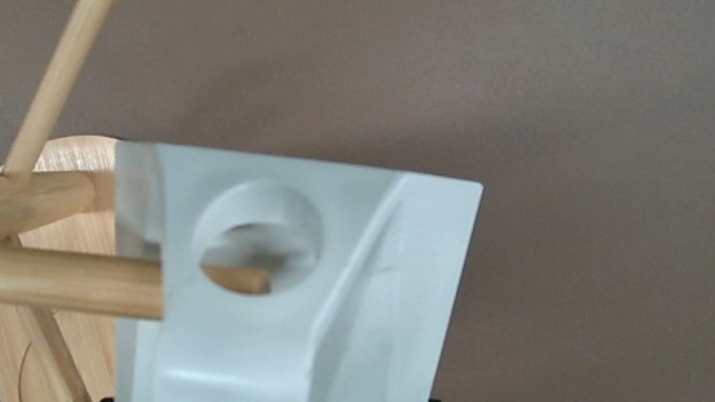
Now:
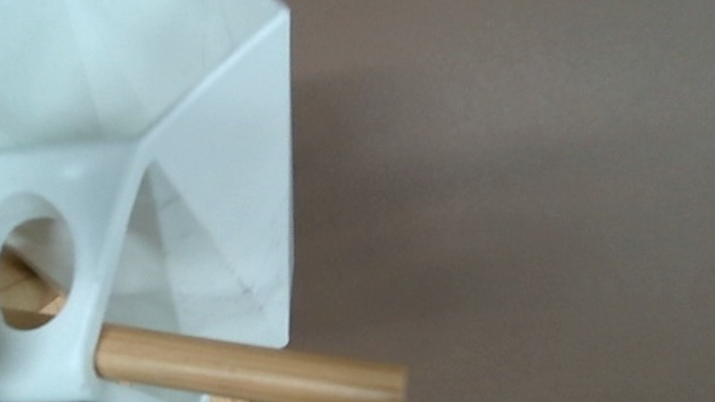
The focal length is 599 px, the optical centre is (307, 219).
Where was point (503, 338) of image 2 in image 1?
[492, 277]
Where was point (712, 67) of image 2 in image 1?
out of view
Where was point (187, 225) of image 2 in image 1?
moved
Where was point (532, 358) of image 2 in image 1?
[523, 296]
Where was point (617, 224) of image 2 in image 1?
[605, 153]
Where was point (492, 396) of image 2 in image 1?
[484, 338]
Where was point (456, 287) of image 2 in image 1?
hidden
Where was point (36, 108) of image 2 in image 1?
moved
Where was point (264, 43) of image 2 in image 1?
moved
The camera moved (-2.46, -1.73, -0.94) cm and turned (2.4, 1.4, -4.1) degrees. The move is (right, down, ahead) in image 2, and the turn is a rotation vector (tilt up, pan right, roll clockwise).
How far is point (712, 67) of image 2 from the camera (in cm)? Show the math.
In image 1: out of view, so can't triangulate
Depth by eye ≈ 42.9 cm
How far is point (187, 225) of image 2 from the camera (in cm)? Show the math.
In image 1: it moved, so can't triangulate
Depth by eye ≈ 12.9 cm
